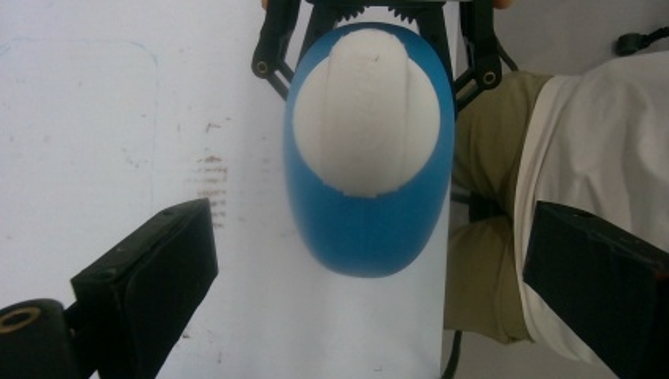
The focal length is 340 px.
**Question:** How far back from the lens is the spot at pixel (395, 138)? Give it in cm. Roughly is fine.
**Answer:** roughly 8 centimeters

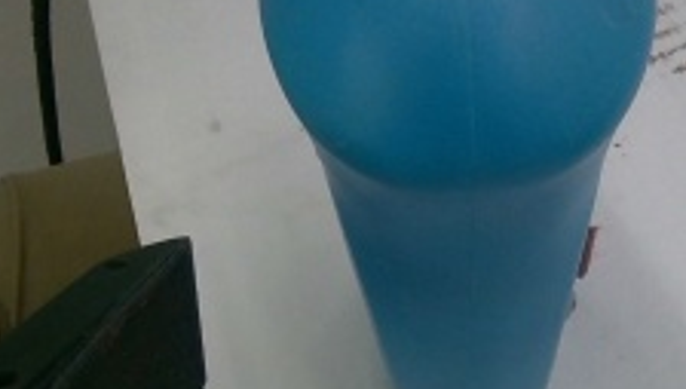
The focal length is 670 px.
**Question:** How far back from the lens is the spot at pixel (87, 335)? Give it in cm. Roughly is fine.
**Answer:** roughly 7 centimeters

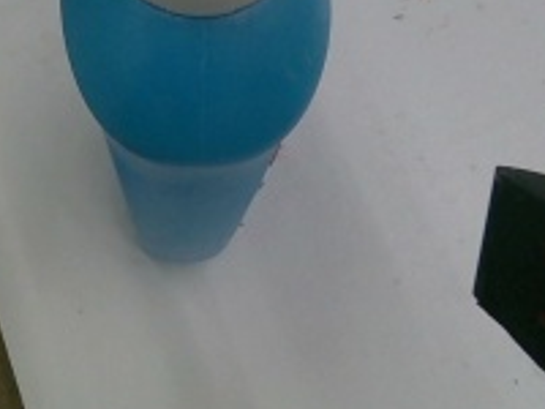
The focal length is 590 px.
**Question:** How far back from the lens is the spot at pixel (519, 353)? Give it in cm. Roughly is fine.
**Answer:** roughly 28 centimeters

